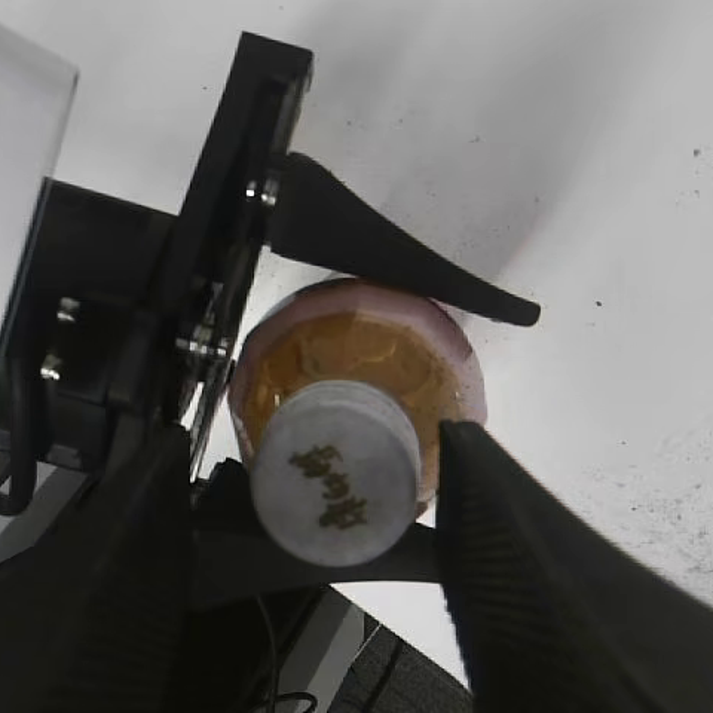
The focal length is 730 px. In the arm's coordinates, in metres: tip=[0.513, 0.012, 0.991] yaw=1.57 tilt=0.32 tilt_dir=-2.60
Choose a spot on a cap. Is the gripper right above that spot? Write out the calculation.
Cap: pixel (334, 490)
Spot straight below the gripper: (315, 482)
Error right in the picture ≈ 0.004 m
Error up in the picture ≈ 0.000 m
Picture right, in the arm's axes = (cos(yaw), sin(yaw)) = (cos(1.57), sin(1.57)) = (0.001, 1.000)
Picture up, in the arm's axes = (-sin(yaw), cos(yaw)) = (-1.000, 0.001)
Move = error right · picture right + error up · picture up = 0.004 · (0.001, 1.000) + 0.000 · (-1.000, 0.001) = (0.000, 0.004) m
New position = tip + move = (0.513, 0.012) + (0.000, 0.004) = (0.513, 0.016) m
Distance to move = √(0.000² + 0.004²) = 0.004 m
Lined up (within 0.02 m)? 0.004 < 0.02, so yes
